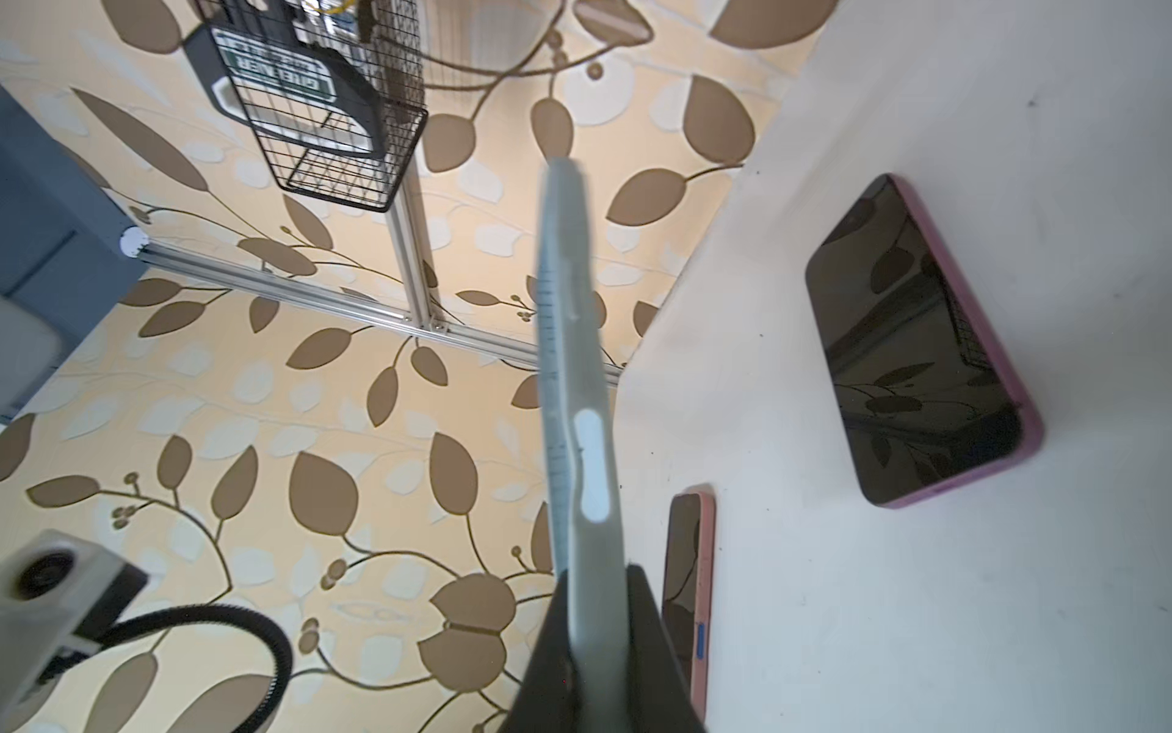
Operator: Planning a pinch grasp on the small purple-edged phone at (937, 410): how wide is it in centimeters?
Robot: around 7.0 centimetres
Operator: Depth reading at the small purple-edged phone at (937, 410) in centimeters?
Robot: around 16.0 centimetres
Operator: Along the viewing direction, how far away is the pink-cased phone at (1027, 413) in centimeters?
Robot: around 13.2 centimetres
